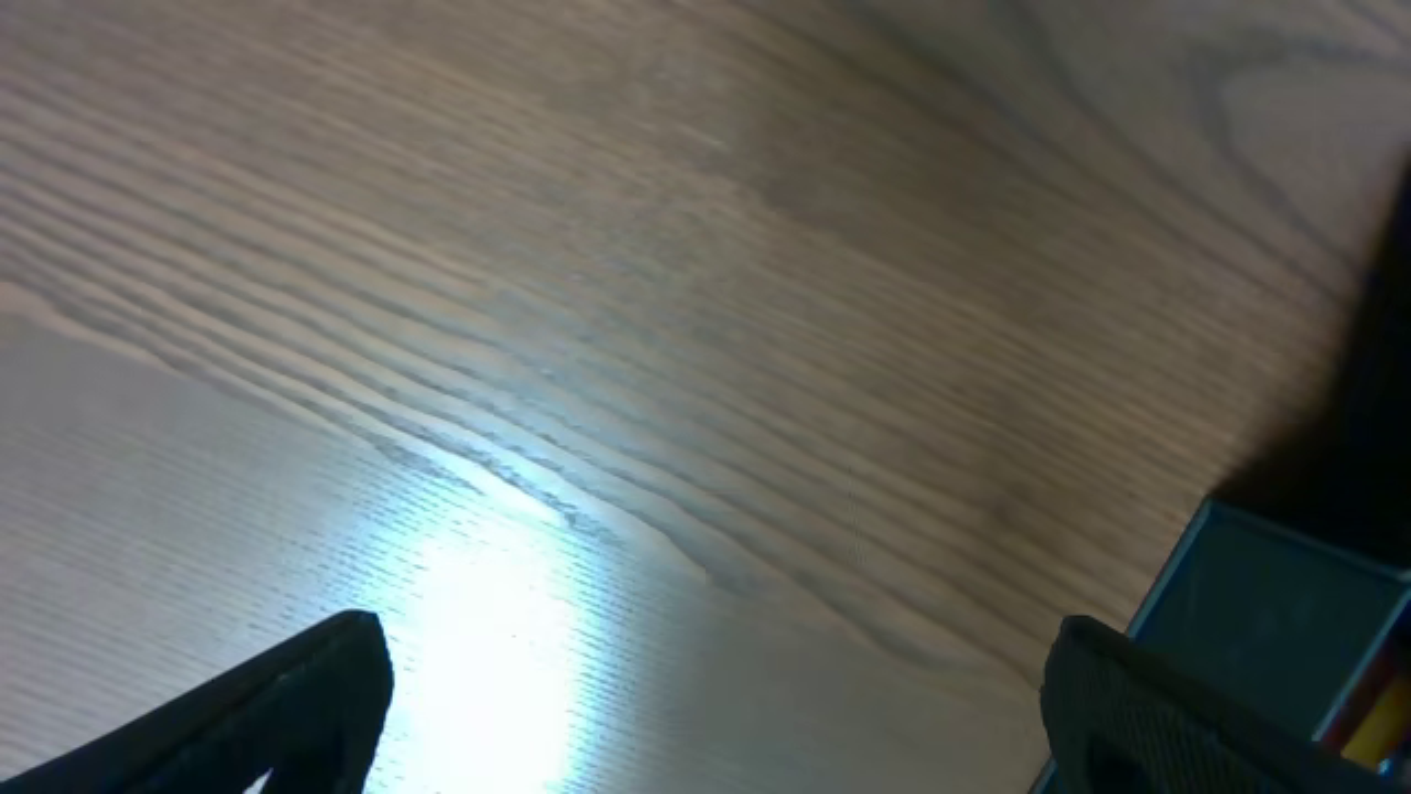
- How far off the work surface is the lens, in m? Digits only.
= 0.270
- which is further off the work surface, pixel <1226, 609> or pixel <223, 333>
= pixel <1226, 609>
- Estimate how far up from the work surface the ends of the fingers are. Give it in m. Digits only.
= 0.182
